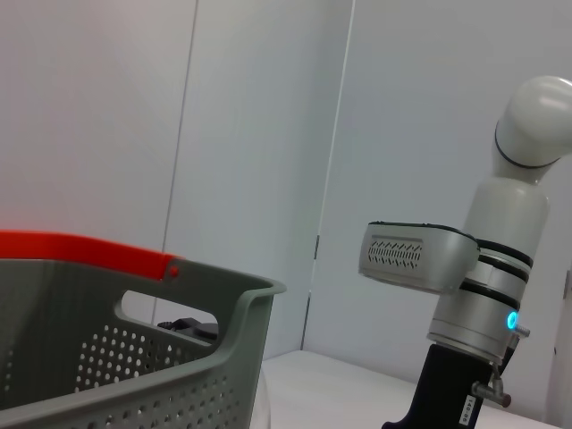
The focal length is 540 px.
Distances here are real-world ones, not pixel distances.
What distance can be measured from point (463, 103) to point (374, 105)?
14.4 centimetres

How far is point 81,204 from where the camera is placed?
1.754 feet

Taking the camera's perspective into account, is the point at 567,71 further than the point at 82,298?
Yes

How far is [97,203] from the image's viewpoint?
1.805 ft

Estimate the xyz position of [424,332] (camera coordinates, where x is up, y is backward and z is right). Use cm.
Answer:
(-18.4, -88.3, 23.3)

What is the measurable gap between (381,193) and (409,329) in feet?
0.753

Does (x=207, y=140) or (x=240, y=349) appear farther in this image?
(x=207, y=140)

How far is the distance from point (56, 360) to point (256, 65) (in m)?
0.447

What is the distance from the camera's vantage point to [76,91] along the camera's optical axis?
19.99 inches

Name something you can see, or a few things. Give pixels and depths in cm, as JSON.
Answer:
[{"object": "storage bin", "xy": [135, 357], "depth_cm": 46.8}]

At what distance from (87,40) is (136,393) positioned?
369mm

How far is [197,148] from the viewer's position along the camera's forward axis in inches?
26.10

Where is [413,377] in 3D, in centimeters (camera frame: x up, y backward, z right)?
(-25.9, -88.8, 21.5)

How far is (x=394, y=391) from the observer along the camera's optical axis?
2.693 feet

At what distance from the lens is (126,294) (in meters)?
0.612

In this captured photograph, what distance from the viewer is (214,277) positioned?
0.434 metres

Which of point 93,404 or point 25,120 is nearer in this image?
point 93,404

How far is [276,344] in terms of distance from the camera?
0.903 m
